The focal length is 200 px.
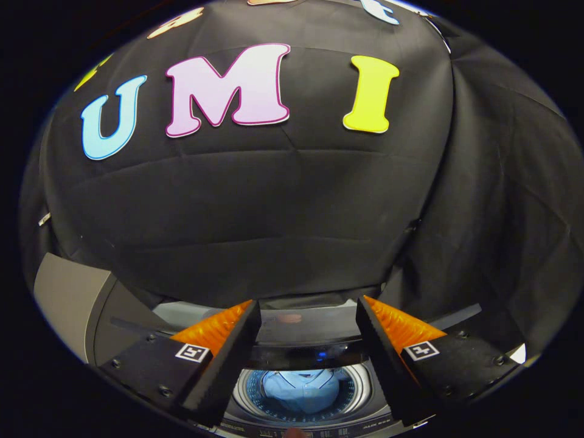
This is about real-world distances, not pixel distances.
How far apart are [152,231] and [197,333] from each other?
695mm

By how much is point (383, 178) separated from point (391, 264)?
1.621 ft

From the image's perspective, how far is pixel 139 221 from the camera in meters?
0.578

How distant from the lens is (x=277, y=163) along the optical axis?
0.538 meters

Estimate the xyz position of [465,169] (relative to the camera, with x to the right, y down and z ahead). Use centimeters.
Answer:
(56.2, -20.0, 45.2)

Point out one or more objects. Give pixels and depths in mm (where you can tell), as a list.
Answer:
- round drum (306, 389)
- black cloth wall (256, 207): 608 mm
- washing machine (98, 309)

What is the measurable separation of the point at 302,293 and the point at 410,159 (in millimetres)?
794

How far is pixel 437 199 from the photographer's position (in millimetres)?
583

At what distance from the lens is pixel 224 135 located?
18.78 inches

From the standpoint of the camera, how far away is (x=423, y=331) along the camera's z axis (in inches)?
3.04

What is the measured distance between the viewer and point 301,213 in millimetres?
633

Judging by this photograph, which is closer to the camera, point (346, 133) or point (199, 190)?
point (346, 133)

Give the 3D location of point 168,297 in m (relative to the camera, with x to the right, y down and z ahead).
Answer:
(-0.763, 0.529, 0.951)

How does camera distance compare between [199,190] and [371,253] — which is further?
[371,253]

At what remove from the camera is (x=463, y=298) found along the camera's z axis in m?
0.466

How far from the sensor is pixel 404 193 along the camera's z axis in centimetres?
61.6

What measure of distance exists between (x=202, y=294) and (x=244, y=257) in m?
0.378
